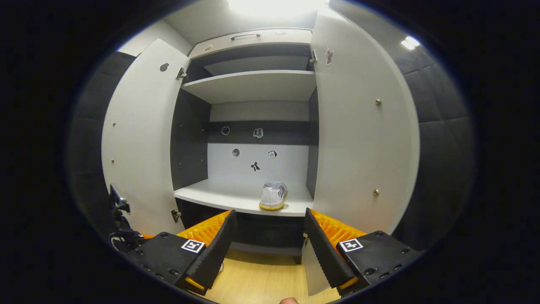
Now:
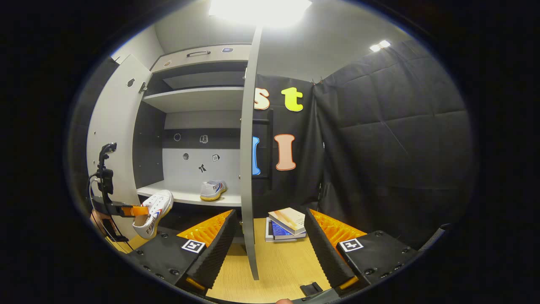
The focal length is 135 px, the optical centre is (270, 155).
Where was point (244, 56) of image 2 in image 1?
[303, 39]
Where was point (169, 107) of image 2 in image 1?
[215, 97]
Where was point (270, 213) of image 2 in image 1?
hidden
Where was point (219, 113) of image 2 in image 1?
[276, 104]
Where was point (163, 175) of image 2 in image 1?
[208, 174]
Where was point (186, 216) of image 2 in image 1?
hidden
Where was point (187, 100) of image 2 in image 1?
[239, 86]
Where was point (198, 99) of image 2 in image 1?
[252, 85]
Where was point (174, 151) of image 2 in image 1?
[221, 146]
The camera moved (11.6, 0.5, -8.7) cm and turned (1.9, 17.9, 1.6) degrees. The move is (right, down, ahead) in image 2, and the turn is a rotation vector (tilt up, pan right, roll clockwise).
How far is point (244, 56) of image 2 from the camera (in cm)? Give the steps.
In image 1: (303, 39)
Lens distortion: too large to triangulate
Depth by eye ≈ 43.5 cm
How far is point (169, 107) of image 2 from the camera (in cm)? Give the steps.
In image 1: (215, 97)
Lens distortion: too large to triangulate
Depth by eye ≈ 53.6 cm
